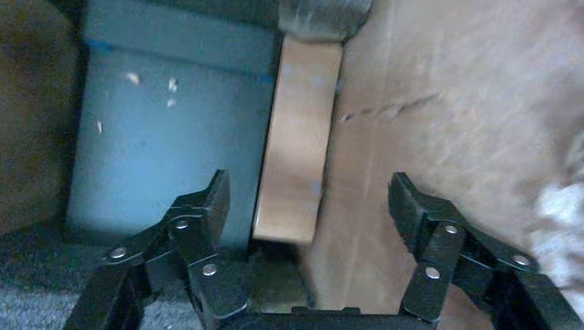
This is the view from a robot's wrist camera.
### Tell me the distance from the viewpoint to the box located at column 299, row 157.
The camera is 253mm from the box located at column 299, row 157.

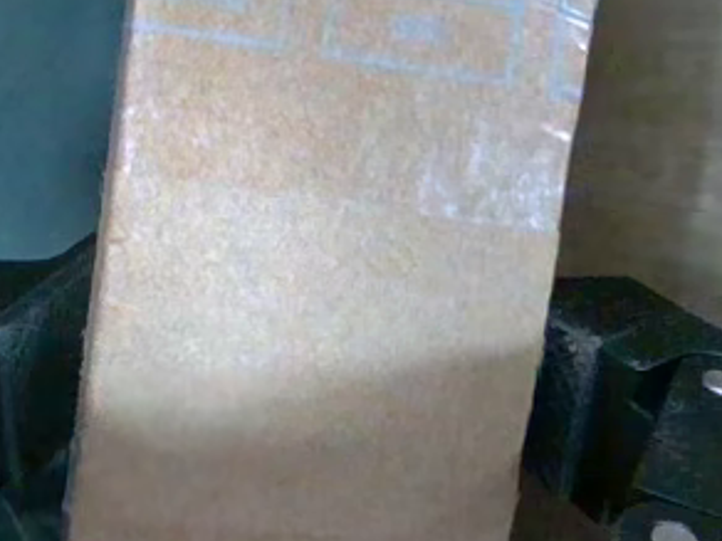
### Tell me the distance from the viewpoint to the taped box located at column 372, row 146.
The camera is 119mm from the taped box located at column 372, row 146.

